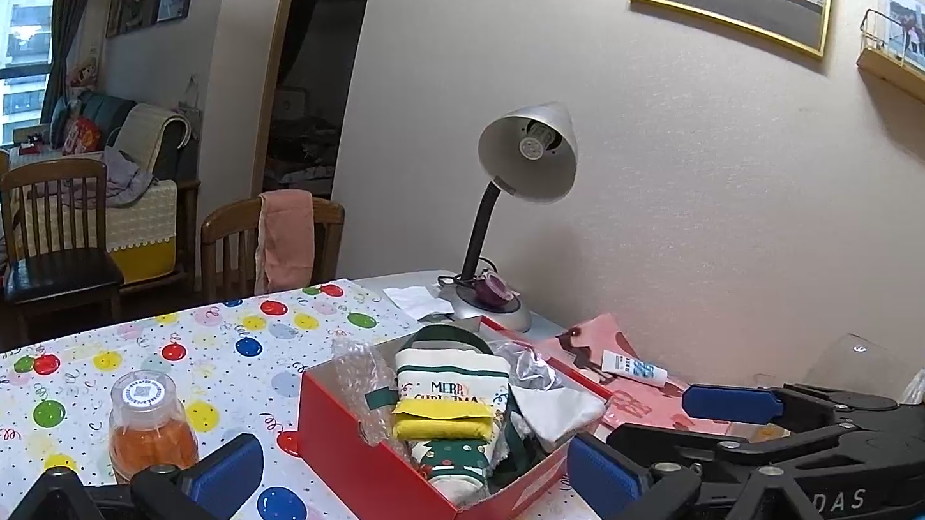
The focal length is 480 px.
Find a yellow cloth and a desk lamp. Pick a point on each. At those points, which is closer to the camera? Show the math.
Yellow cloth: pixel (419, 418), depth ≈ 40.6 cm
Desk lamp: pixel (528, 150), depth ≈ 60.7 cm
Depths: 40.6 < 60.7
Answer: yellow cloth
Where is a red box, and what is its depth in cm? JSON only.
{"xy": [383, 490], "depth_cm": 37.8}
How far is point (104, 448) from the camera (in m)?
0.40
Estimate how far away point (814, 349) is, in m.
0.60
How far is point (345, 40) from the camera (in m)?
3.02
